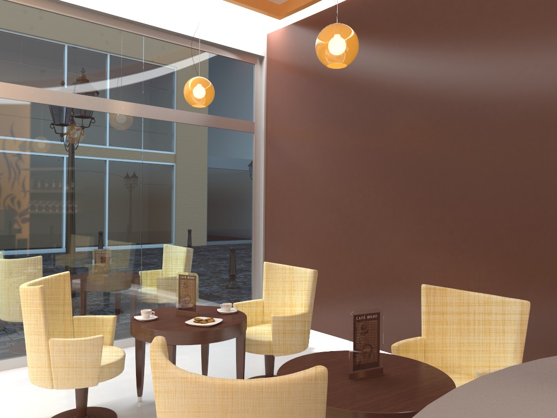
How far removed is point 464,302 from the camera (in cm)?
315

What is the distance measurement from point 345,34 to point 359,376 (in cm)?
213

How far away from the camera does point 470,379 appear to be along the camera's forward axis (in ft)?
9.88

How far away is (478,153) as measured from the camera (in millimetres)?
3978

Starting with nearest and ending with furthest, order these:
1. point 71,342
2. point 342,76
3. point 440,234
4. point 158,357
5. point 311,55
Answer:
point 158,357 → point 71,342 → point 440,234 → point 342,76 → point 311,55

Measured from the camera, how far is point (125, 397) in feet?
12.6

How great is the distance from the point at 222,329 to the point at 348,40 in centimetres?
214

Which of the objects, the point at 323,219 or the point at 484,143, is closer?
the point at 484,143

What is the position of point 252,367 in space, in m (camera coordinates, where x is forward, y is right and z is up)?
(4.59, -0.25, -1.51)

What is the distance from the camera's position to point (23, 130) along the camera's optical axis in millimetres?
4530

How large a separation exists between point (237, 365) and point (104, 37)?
360 cm

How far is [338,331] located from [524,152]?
2716mm

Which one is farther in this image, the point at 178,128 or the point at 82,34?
the point at 178,128

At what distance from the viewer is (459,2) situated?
13.6 feet

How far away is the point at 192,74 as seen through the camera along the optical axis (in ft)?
18.7

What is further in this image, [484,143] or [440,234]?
[440,234]

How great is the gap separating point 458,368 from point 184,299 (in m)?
2.02

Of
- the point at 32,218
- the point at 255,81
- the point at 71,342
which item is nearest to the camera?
the point at 71,342

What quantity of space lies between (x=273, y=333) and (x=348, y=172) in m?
2.14

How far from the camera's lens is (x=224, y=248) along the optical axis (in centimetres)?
602

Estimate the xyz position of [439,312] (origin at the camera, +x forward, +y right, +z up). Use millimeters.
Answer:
(3196, 1068, -683)

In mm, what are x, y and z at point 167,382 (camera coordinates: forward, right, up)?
(1589, -366, -571)

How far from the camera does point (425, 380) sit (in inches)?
93.4
